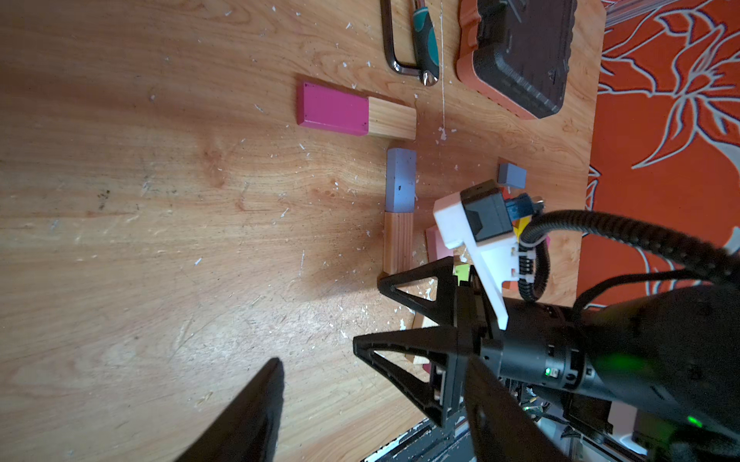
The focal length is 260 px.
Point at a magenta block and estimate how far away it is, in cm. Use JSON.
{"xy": [330, 109], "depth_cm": 20.8}
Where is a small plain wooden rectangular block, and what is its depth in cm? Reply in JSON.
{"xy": [399, 222], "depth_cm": 26.5}
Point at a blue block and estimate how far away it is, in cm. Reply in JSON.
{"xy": [402, 158], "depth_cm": 25.8}
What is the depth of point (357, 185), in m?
0.247
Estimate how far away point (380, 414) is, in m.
0.291
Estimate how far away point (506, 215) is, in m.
0.173
